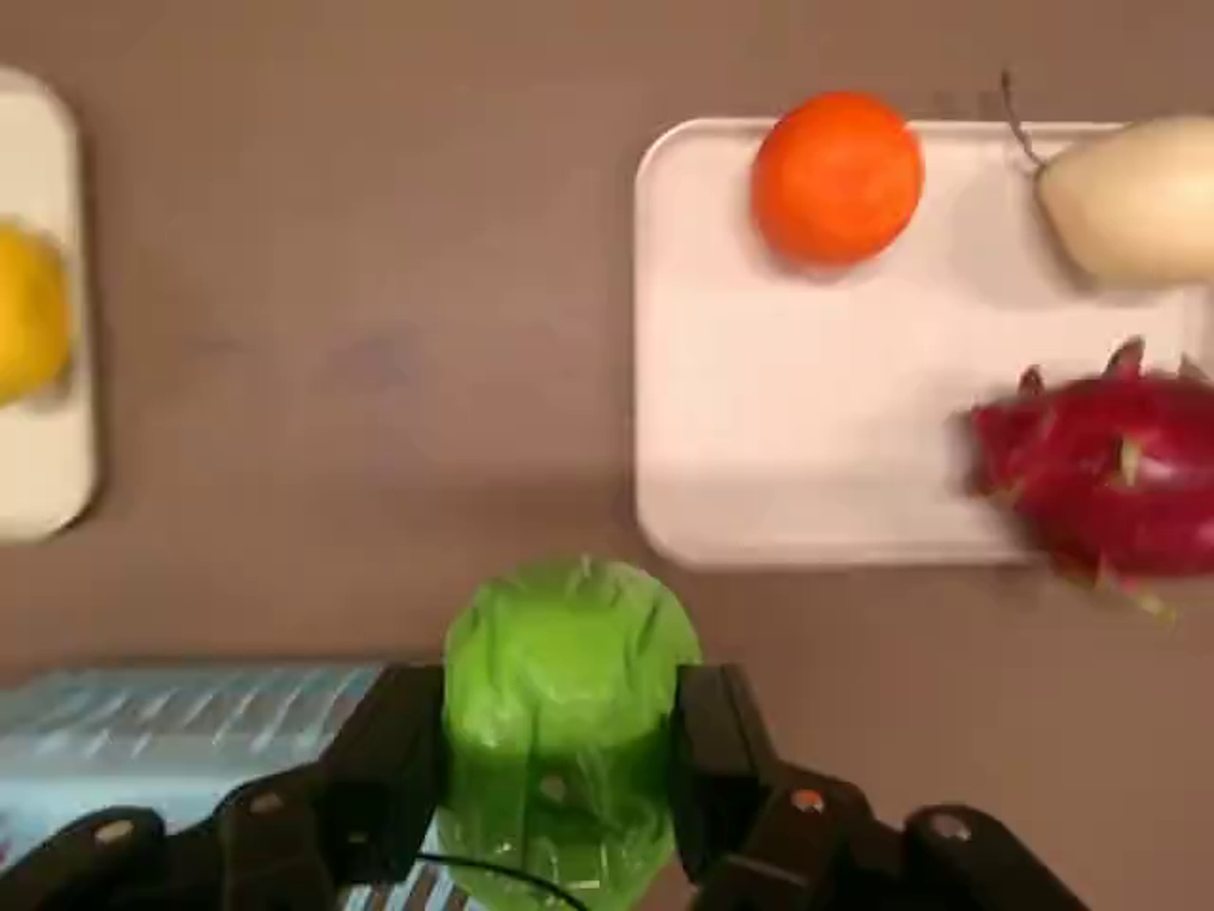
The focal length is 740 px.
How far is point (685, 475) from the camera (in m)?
0.379
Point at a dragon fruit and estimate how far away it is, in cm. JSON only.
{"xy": [1106, 475], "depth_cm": 30.6}
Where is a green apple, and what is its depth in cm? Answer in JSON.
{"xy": [566, 706], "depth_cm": 12.1}
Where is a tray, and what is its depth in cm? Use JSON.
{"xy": [835, 446], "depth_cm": 38.2}
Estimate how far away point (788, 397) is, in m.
0.379
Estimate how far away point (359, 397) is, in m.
0.371
